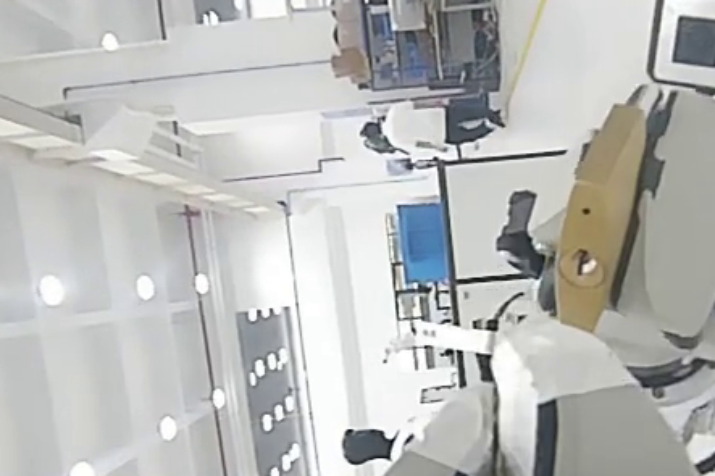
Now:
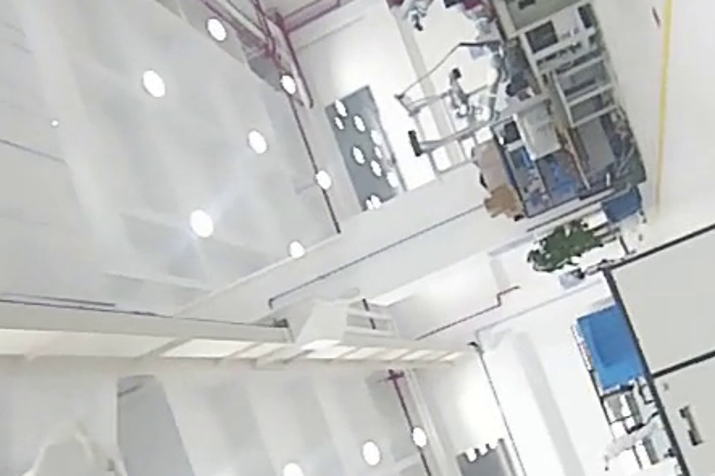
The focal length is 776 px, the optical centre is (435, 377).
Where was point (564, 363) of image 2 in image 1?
[369, 248]
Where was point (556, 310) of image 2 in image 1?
[376, 193]
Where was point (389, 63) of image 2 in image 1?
out of view
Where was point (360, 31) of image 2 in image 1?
out of view
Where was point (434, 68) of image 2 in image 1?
out of view
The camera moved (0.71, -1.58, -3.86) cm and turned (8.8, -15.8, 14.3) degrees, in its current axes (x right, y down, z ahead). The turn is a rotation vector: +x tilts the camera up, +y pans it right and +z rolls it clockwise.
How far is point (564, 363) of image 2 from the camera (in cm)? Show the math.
Match in image 1: (369, 248)
Lens distortion: small
With the camera's turn undone = (369, 248) rotated by (-8.8, 15.8, -14.3) degrees = (567, 361)
Disparity in x = 567 − 564 = 3 px, too small to triangulate
Estimated depth ≈ 639.4 cm
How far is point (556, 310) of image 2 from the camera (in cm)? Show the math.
Match in image 1: (376, 193)
Lens distortion: small
With the camera's turn undone = (376, 193) rotated by (-8.8, 15.8, -14.3) degrees = (560, 307)
Disparity in x = 560 − 556 = 4 px, too small to triangulate
Estimated depth ≈ 643.5 cm
